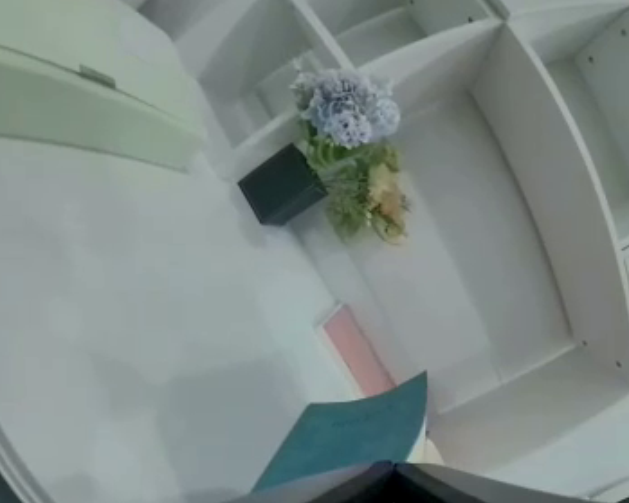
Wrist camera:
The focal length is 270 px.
| distance from camera to the surface at (339, 125) | 305mm |
| camera depth of the surface at (141, 274) | 223mm |
| measured distance the surface at (429, 404) to the surface at (325, 195) | 563mm |
| deeper of the surface at (188, 170) and the surface at (218, 170) | the surface at (218, 170) |
| the surface at (325, 195) camera depth | 534mm |
| spatial distance the surface at (361, 312) to the surface at (218, 170) | 404mm |
